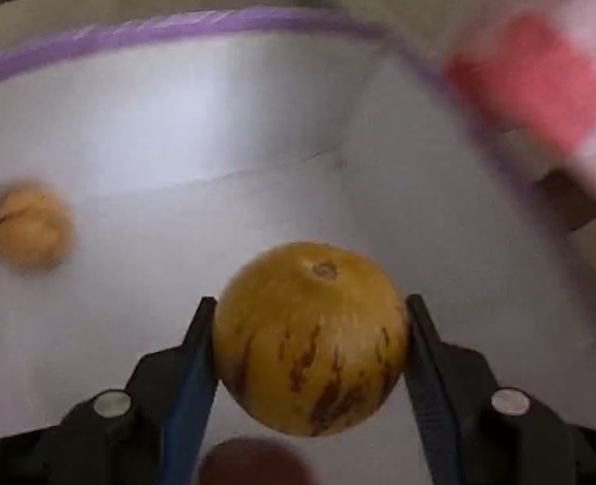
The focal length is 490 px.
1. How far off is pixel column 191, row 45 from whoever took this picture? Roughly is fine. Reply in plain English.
The distance between the camera and pixel column 191, row 45 comes out to 23 centimetres.
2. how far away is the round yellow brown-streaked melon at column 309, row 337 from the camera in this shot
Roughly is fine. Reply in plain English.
From where the picture was taken, the round yellow brown-streaked melon at column 309, row 337 is about 9 centimetres away.
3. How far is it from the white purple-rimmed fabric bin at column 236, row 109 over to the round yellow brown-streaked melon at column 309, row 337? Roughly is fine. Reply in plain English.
The real-world distance between the white purple-rimmed fabric bin at column 236, row 109 and the round yellow brown-streaked melon at column 309, row 337 is approximately 21 centimetres.
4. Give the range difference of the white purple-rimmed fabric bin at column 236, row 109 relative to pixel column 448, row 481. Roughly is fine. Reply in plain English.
Relative to the camera, the white purple-rimmed fabric bin at column 236, row 109 is deeper than pixel column 448, row 481 by 20 centimetres.
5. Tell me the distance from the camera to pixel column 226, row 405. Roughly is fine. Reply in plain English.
Pixel column 226, row 405 has a depth from the camera of 24 centimetres.
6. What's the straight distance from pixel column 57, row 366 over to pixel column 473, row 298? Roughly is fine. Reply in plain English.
Straight-line distance, pixel column 57, row 366 to pixel column 473, row 298: 23 centimetres.
